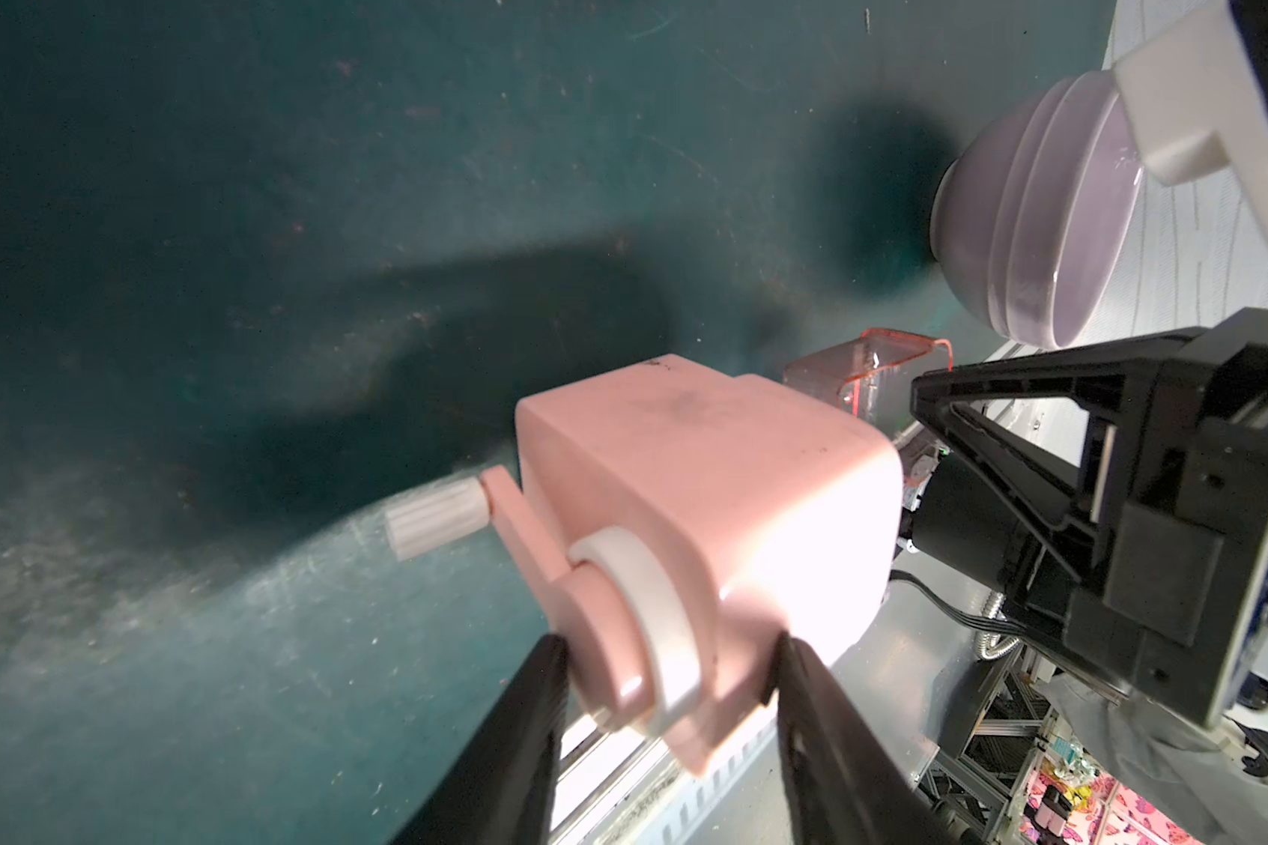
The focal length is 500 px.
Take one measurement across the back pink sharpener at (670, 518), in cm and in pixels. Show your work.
Real span ≈ 8.7 cm
Edge pixels: (526, 398), (836, 658)
Span in pixels = √((836 - 526)² + (658 - 398)²) = 405 px
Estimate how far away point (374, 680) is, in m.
0.124
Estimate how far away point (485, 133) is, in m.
0.108
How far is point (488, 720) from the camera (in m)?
0.072
